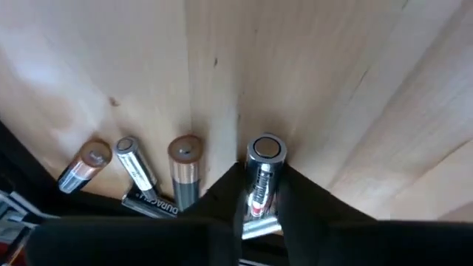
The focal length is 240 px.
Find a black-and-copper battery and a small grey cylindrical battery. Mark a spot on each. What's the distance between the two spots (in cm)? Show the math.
Black-and-copper battery: pixel (92, 158), depth ≈ 10.5 cm
Small grey cylindrical battery: pixel (128, 154), depth ≈ 9.7 cm
Gap in the image plane ≈ 2.0 cm
Depth gap = 10.5 - 9.7 = 0.8 cm
Distance = √(gap in the image plane² + depth gap²) = √(2.0² + 0.8²) = 2.2 cm
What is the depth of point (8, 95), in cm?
9.3
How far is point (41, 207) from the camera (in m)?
0.144
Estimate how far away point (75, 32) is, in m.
0.066
